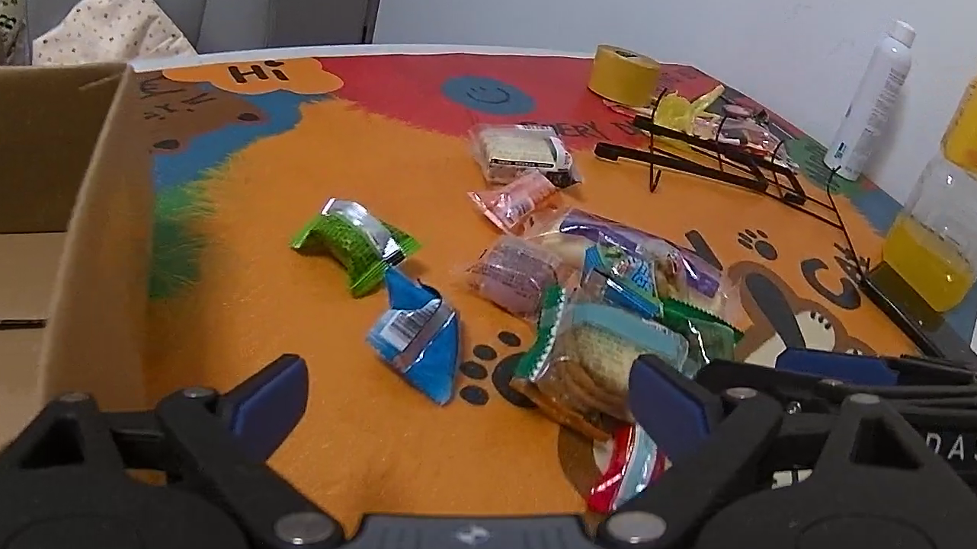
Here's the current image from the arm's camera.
Measuring distance in pixels from the image's bottom edge, which of the cracker packet at 598,349 or the yellow tape roll is farther?
Answer: the yellow tape roll
For an observer opposite the camera and looking at it, does the phone appear to the right of the green packet at 353,244?
Answer: no
If this photo were mirrored horizontally, would the green packet at 353,244 appear to the right or left of the phone?
Answer: right
If this photo were printed as a transparency, would the empty cardboard box at 102,251 appear on the left or right when viewed face-up?
Answer: left
Between the claim that the yellow tape roll is further left than the white spray bottle at 873,98 and the claim that the white spray bottle at 873,98 is further left than the yellow tape roll, which is correct, the second claim or the first claim?
Answer: the first claim
Suppose someone insists the blue packet at 414,336 is not closer to the camera than the phone. Are they wrong or right?
Answer: wrong
